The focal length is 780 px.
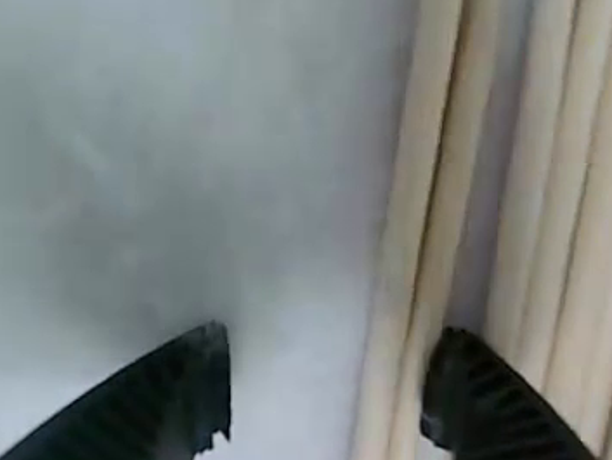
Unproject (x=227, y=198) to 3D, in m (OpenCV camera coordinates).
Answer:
(-0.013, -0.005, 0.129)

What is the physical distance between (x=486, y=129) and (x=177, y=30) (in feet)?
0.175

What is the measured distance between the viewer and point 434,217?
134 mm

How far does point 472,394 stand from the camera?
4.41 inches

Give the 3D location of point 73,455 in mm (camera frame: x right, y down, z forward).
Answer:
(-29, 28, 97)

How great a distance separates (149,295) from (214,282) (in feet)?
0.037

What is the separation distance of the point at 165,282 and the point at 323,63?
45mm

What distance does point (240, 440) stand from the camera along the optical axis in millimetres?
144

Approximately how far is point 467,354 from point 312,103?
46mm

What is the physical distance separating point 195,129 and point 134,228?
0.019m

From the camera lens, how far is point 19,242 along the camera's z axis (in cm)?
12.6

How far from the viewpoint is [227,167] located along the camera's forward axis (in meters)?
0.128

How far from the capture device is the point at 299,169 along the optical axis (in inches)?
5.11

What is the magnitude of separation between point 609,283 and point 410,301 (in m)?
0.036

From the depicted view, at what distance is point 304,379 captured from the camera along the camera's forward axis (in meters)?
0.143

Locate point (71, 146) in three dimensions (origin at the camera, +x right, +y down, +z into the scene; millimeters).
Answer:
(-37, -13, 122)

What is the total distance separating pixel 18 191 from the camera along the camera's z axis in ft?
0.403

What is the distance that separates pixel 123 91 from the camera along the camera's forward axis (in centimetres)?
12.1
